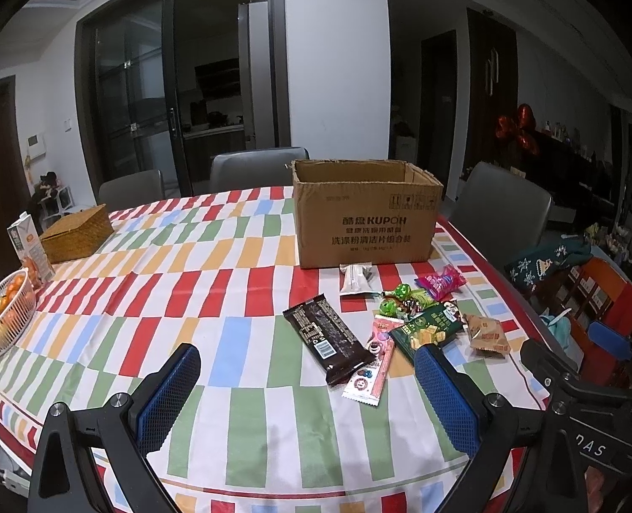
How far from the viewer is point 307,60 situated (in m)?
1.156

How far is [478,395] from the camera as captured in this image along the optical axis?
6.5 cm

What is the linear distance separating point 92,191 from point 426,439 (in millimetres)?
2287

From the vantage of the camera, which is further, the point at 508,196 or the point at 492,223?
the point at 492,223

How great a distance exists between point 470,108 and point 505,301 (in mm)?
2495

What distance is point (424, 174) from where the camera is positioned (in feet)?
1.384

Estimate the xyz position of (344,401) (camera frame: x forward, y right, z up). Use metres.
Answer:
(0.239, 0.031, -0.150)

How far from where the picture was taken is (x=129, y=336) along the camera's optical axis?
30.0cm

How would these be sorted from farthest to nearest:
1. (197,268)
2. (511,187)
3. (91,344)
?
1. (511,187)
2. (197,268)
3. (91,344)

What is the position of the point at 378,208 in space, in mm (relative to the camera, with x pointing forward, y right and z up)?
(376, 93, 72)

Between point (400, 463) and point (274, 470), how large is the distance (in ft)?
0.385

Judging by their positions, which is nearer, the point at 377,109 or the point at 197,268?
the point at 197,268

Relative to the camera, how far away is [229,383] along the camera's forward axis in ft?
0.835

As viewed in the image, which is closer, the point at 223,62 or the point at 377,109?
the point at 377,109

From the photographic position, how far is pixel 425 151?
323.5 cm

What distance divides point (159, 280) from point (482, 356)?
0.533m

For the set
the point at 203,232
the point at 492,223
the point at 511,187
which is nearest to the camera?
the point at 203,232

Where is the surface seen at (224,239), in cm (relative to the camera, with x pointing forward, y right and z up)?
(53.0, -19.5, 3.8)

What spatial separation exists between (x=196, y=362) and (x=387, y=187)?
0.336 meters

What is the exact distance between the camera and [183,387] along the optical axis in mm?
83

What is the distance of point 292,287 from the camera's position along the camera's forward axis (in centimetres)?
39.7

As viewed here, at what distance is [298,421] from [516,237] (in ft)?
2.699

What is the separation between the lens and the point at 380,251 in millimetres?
423
